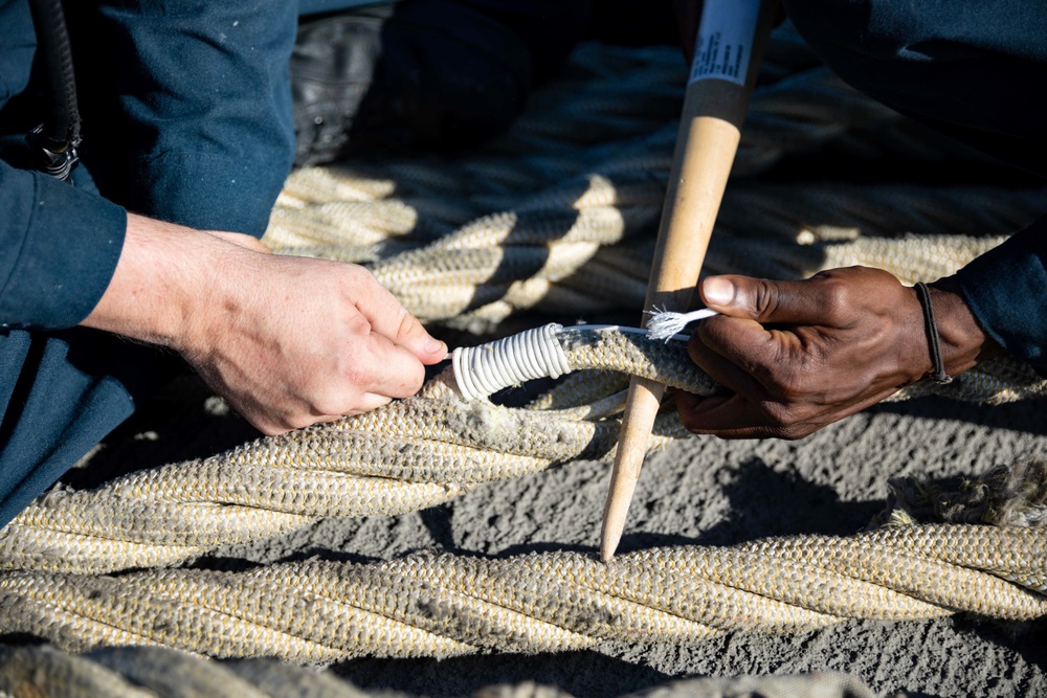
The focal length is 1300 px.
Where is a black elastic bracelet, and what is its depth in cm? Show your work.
Pixel: (932, 336)
Opposite edges: (920, 282), (941, 382)
Apparent size = √((941 - 920)² + (382 - 282)²) = 102 px
Physical size ≈ 5.3 cm
Distance = focal length · physical size / apparent size = 1300 · 5.3 / 102 = 67.5 cm
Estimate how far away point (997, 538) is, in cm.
66.1
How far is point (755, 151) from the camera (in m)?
0.817
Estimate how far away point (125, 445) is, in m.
0.781
